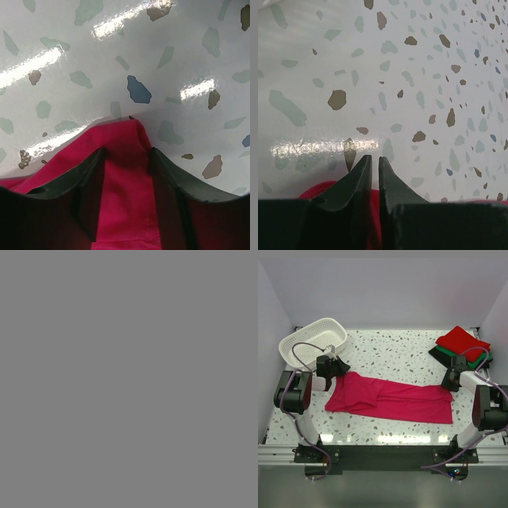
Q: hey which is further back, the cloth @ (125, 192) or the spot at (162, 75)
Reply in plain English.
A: The cloth @ (125, 192) sits farther back.
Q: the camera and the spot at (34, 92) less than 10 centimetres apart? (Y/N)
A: N
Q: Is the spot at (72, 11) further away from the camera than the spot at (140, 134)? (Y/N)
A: N
